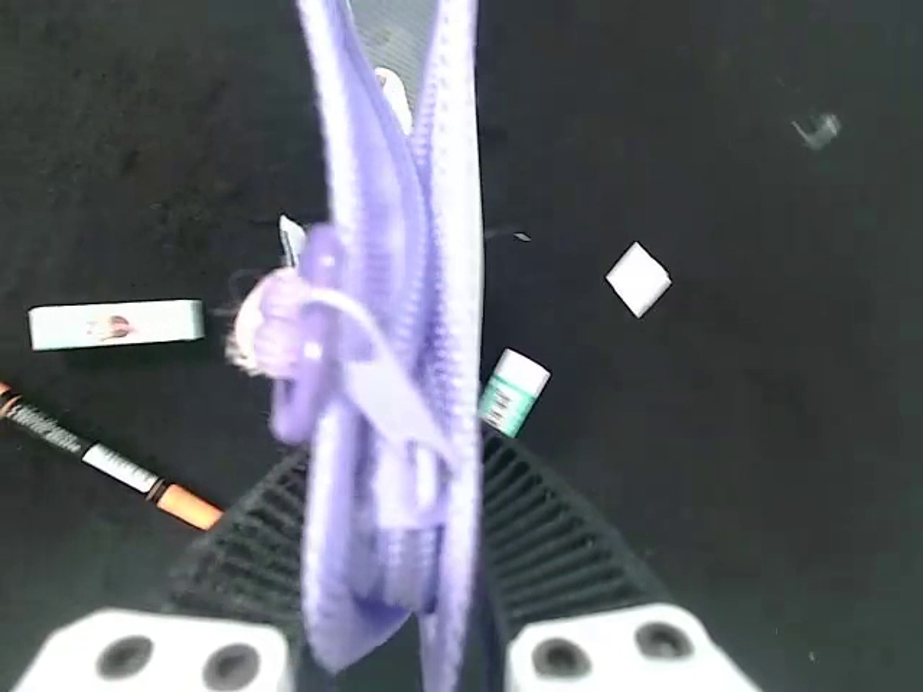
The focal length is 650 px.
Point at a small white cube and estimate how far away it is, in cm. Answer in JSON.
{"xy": [636, 278], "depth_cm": 31.1}
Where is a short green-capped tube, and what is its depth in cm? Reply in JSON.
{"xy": [511, 391], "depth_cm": 28.9}
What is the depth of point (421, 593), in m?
0.104
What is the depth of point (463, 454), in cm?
10.0
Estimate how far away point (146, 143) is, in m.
0.275
